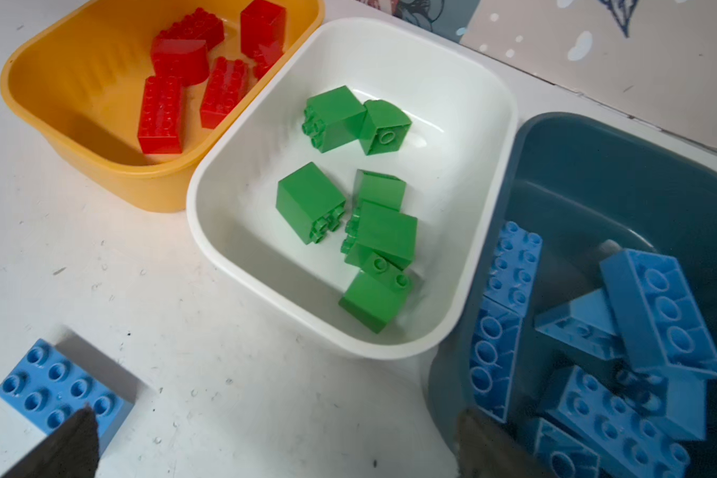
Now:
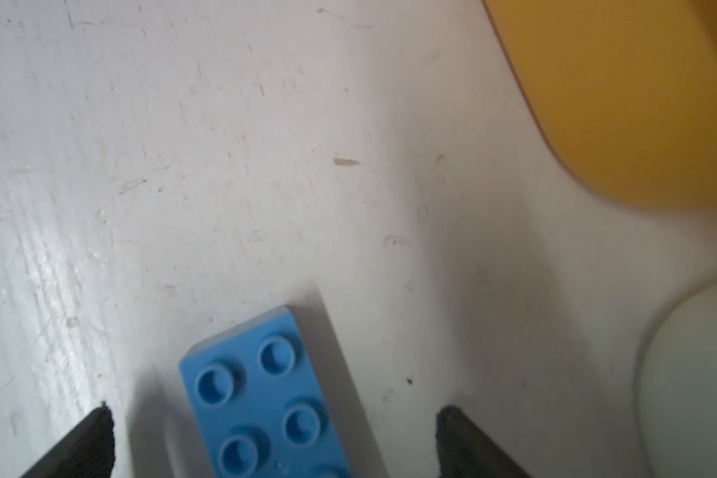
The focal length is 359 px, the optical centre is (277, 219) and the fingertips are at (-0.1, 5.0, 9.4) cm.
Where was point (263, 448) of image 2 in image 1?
[45, 393]
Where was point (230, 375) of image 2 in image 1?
[19, 377]
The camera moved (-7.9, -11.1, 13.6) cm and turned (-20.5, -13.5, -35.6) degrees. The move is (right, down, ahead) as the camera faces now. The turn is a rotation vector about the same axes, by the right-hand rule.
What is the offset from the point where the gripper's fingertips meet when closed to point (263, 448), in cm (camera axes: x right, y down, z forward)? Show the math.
Match in image 1: (45, 393)
Lens distortion: small
Without the rotation = (45, 393) rotated by (20.5, 13.5, 35.6) degrees = (141, 133)
Disparity in y = 133 − 448 = -315 px
Pixels from centre = 133 − 219 = -86 px
Depth = (focal length × move down − pixels from centre × move ahead) / disparity = (359 × (-11.1) − (-86) × 13.6) / (-315) = (-3984.9 − (-1169.6)) / (-315) = -2815.3 / (-315) = 8.9 cm
Right of the camera ≈ -0.3 cm
Down from the camera ≈ 5.3 cm
From the fingertips = (right, down, depth) − fingertips = (-0.3, 5.3, 8.9) − (-0.1, 5.0, 9.4) = (-0.2, 0.3, -0.5) cm
If I closed now, would that point be between the fingertips? yes
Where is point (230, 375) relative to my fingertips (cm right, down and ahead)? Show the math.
Match in image 1: (19, 377)
Lens distortion: small
Without the rotation = (19, 377) rotated by (20.5, 13.5, 35.6) degrees = (130, 109)
Disparity in y = 109 − 375 = -266 px
Pixels from centre = 109 − 219 = -110 px
Depth = (focal length × move down − pixels from centre × move ahead) / disparity = (359 × (-11.1) − (-110) × 13.6) / (-266) = (-3984.9 − (-1496)) / (-266) = -2488.9 / (-266) = 9.4 cm
Right of the camera ≈ -1.2 cm
Down from the camera ≈ 3.8 cm
From the fingertips = (right, down, depth) − fingertips = (-1.2, 3.8, 9.4) − (-0.1, 5.0, 9.4) = (-1.1, -1.2, 0.0) cm
If I closed now, would that point be between the fingertips? maybe
